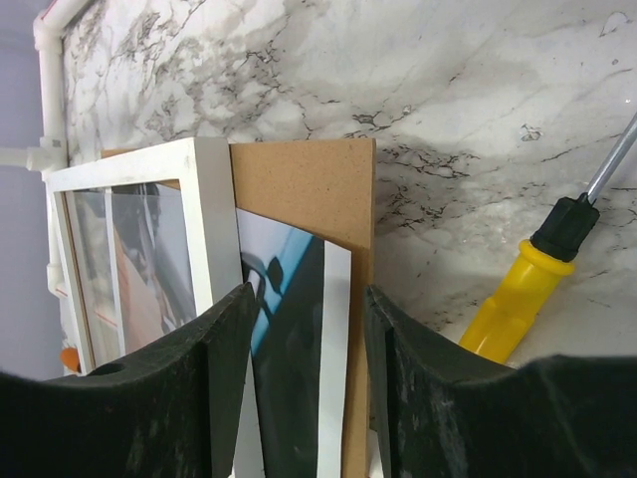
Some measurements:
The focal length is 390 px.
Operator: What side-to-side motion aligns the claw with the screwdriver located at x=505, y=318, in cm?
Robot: right by 7.3 cm
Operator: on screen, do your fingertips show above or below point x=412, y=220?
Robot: below
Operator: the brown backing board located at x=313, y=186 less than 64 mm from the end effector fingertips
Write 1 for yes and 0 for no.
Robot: 1
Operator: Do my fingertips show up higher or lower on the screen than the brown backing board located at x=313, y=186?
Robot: lower
